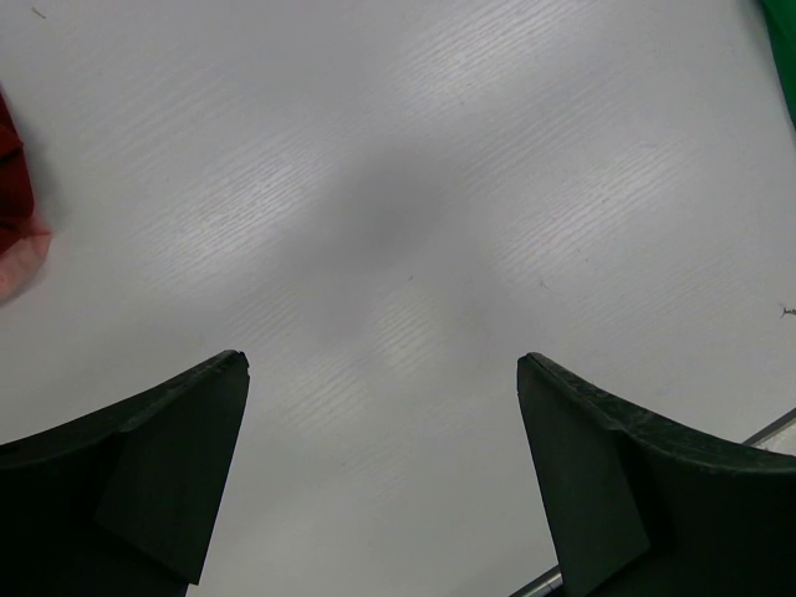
(1) Is the red cloth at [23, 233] less than 0.47 meters from where the fingers end? Yes or no?
Solution: Yes.
